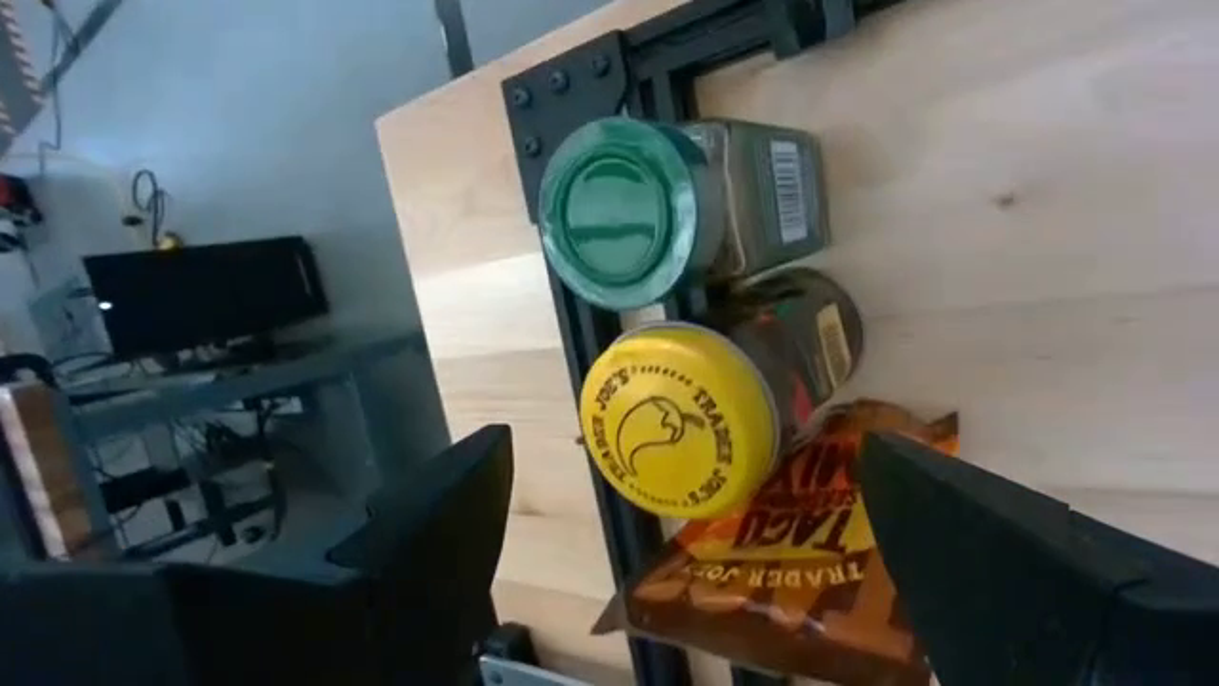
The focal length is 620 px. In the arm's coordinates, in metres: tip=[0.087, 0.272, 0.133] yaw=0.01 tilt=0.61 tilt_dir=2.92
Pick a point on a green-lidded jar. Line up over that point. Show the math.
Green-lidded jar: pixel (675, 202)
Spot straight below the gripper: (758, 401)
Offset right in the picture ~ -0.019 m
Offset up in the picture ~ 0.044 m
Picture right, in the arm's axes = (cos(yaw), sin(yaw)) = (cos(0.01), sin(0.01)) = (1.000, 0.010)
Picture up, in the arm's axes = (-sin(yaw), cos(yaw)) = (-0.010, 1.000)
Move = offset right * picture right + offset up * picture up = -0.019 * (1.000, 0.010) + 0.044 * (-0.010, 1.000) = (-0.019, 0.044) m
New position = tip + move = (0.087, 0.272) + (-0.019, 0.044) = (0.068, 0.316) m
Distance to move = sqrt((-0.019)**2 + 0.044**2) = 0.048 m
Already lined up (within 0.02 m)? 0.048 >= 0.02, so no
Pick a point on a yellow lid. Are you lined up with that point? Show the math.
Yellow lid: pixel (679, 420)
Spot straight below the gripper: (758, 401)
Offset right in the picture ~ -0.015 m
Offset up in the picture ~ -0.005 m
Picture right, in the arm's axes = (cos(yaw), sin(yaw)) = (cos(0.01), sin(0.01)) = (1.000, 0.010)
Picture up, in the arm's axes = (-sin(yaw), cos(yaw)) = (-0.010, 1.000)
Move = offset right * picture right + offset up * picture up = -0.015 * (1.000, 0.010) + (-0.005) * (-0.010, 1.000) = (-0.015, -0.005) m
New position = tip + move = (0.087, 0.272) + (-0.015, -0.005) = (0.072, 0.267) m
Distance to move = sqrt((-0.015)**2 + (-0.005)**2) = 0.016 m
Lined up (within 0.02 m)? 0.016 < 0.02, so yes
